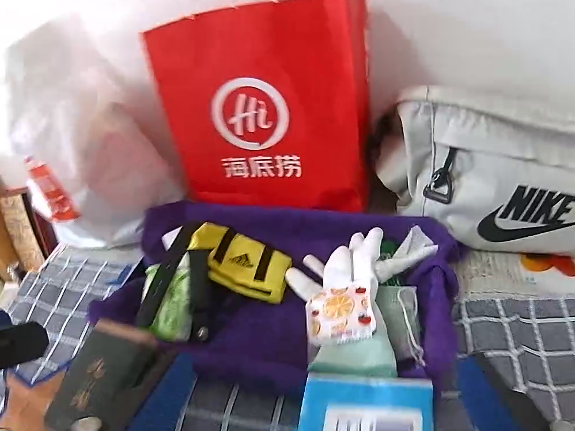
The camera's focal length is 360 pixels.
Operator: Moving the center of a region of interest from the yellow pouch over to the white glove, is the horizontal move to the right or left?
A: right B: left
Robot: A: right
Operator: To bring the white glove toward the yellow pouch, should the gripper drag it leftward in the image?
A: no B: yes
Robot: B: yes
